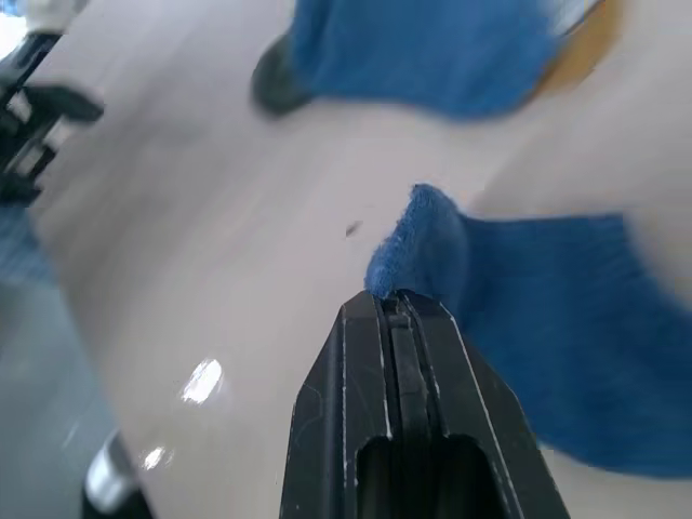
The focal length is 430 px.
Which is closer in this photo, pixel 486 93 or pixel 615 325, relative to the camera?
pixel 615 325

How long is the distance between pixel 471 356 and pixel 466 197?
14.3cm

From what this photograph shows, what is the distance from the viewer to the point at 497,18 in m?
0.20

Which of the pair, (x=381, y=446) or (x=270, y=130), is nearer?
(x=381, y=446)

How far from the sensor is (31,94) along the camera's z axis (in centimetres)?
26.2

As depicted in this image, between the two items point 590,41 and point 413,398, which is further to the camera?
point 590,41

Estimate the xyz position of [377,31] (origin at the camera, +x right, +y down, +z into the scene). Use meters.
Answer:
(0.021, -0.130, 0.243)

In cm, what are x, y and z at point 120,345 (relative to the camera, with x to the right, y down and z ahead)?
(-14.7, 5.7, 28.2)

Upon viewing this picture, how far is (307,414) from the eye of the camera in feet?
0.20

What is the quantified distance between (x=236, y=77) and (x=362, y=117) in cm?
13.5

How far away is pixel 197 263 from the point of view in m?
0.27

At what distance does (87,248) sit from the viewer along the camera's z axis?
344 millimetres

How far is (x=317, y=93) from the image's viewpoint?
0.27 meters

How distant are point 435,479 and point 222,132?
29.7 centimetres

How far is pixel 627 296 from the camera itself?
5.53 inches

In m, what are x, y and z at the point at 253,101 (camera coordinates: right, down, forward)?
(-0.063, -0.114, 0.307)

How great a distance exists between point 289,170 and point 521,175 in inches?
5.33

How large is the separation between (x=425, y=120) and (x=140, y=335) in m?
0.22

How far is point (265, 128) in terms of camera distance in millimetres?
289

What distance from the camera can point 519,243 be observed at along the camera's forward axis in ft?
0.52

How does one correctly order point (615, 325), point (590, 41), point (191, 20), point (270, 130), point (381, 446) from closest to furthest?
point (381, 446) → point (615, 325) → point (590, 41) → point (270, 130) → point (191, 20)

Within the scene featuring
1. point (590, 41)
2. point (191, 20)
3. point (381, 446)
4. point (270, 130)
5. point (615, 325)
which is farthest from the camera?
point (191, 20)

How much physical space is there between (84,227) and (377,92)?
0.27 m
